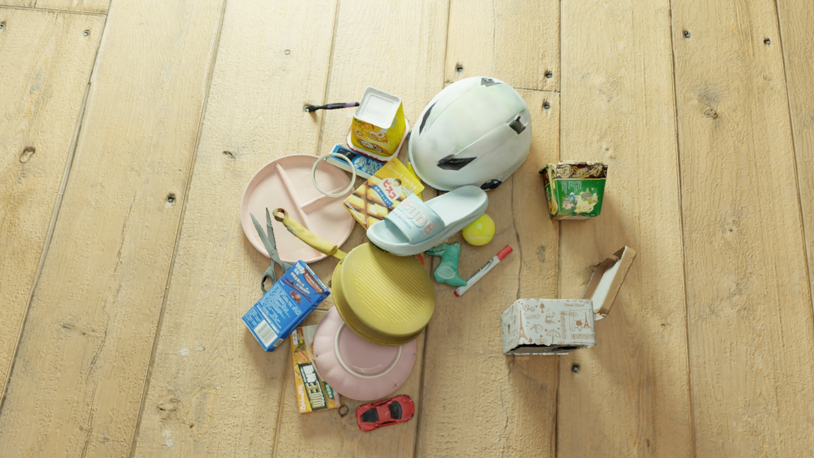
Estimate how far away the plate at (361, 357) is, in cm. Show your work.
Edge pixels: (314, 335), (410, 374)
Real span ≈ 18.8 cm
Span in pixels = √((410 − 314)² + (374 − 335)²) = 104 px
Focal length ≈ 580 px
Depth = focal length × real span / span in pixels = 580 × 18.8 / 104 = 104.8 cm
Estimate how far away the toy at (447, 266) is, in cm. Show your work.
Edge pixels: (444, 242), (450, 286)
Real span ≈ 8.5 cm
Span in pixels = √((450 − 444)² + (286 − 242)²) = 44 px
Depth = focal length × real span / span in pixels = 580 × 8.5 / 44 = 112.0 cm
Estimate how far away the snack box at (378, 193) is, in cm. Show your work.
Edge pixels: (357, 221), (414, 173)
Real span ≈ 14.5 cm
Span in pixels = √((414 − 357)² + (221 − 173)²) = 75 px
Depth = focal length × real span / span in pixels = 580 × 14.5 / 75 = 112.1 cm
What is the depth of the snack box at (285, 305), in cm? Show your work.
Edge pixels: (316, 275), (254, 337)
Real span ≈ 16.0 cm
Span in pixels = √((316 − 254)² + (337 − 275)²) = 88 px
Depth = focal length × real span / span in pixels = 580 × 16.0 / 88 = 105.5 cm
